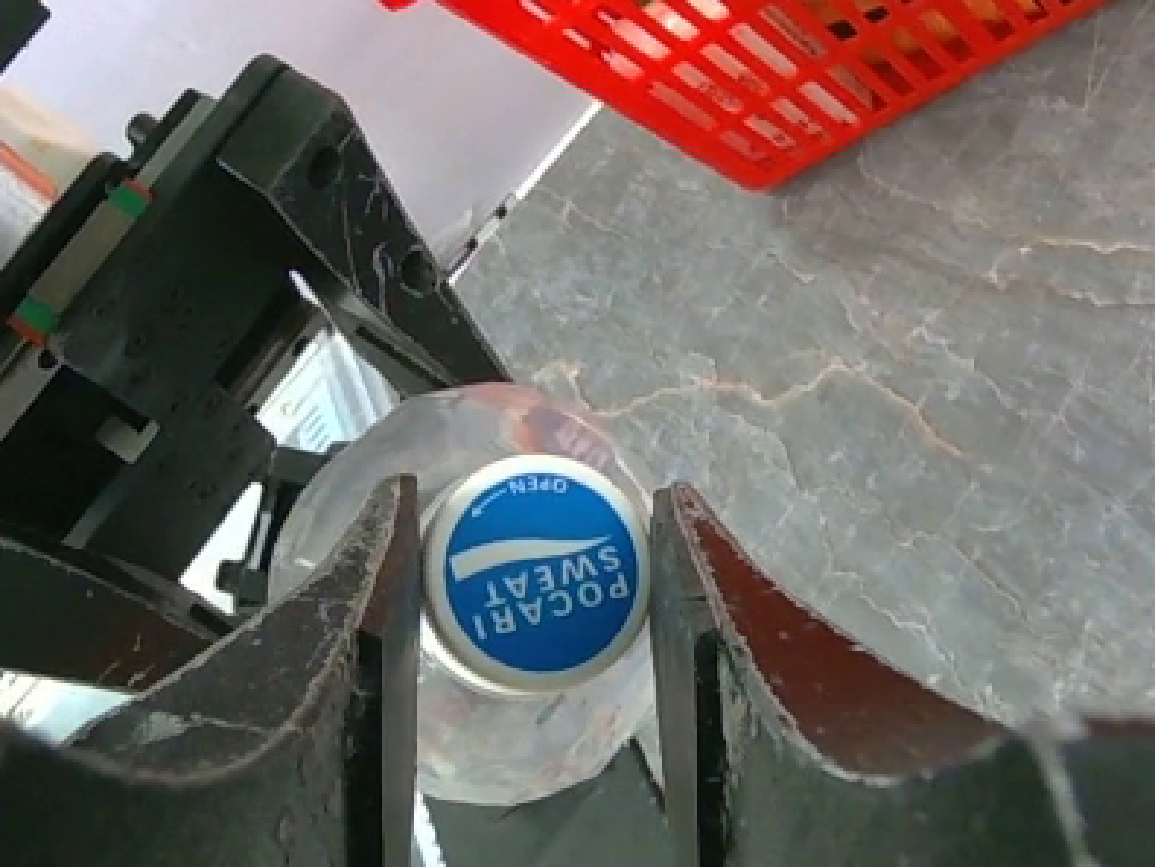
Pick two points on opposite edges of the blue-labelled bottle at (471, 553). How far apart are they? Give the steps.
Real span ≈ 7.0 cm
Opposite edges: (374, 428), (621, 747)
Span in pixels = √((621 − 374)² + (747 − 428)²) = 403 px
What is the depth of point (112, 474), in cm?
22.5
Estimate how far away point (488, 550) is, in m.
0.140
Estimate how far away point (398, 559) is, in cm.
11.9
